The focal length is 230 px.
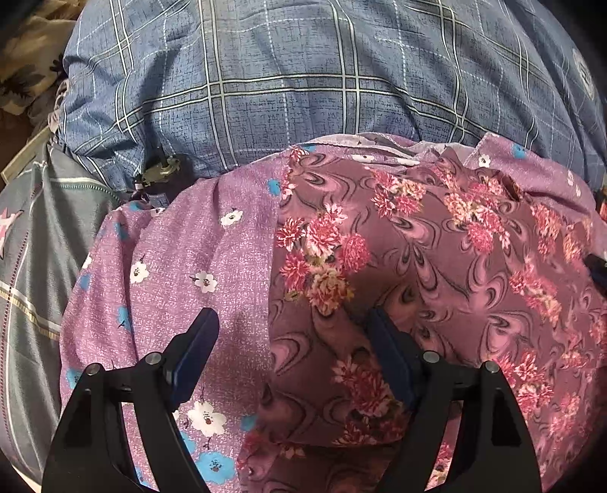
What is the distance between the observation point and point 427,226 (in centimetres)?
13.8

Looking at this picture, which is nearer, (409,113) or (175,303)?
(175,303)

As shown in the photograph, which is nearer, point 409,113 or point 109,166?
point 409,113

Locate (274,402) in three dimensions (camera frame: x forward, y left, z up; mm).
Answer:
(90, 8, -71)

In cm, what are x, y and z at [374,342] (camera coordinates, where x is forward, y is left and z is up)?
(9.5, -3.7, -4.2)

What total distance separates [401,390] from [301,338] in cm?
5.2

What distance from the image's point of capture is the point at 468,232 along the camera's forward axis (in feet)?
0.420

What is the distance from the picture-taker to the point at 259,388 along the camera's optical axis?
11.0 cm

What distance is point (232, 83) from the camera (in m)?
0.200

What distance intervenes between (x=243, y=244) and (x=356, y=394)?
0.133m

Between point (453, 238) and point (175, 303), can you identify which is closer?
point (453, 238)

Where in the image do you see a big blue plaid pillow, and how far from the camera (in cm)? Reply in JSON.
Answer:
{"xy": [285, 76], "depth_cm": 19.3}

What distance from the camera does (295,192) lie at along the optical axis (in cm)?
14.8

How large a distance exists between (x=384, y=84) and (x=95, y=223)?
355mm

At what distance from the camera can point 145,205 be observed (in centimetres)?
24.1

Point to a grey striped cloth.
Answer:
(34,266)

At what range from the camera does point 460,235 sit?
129 mm

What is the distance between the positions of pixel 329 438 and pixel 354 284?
7.8 centimetres

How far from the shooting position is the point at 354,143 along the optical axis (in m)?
0.222
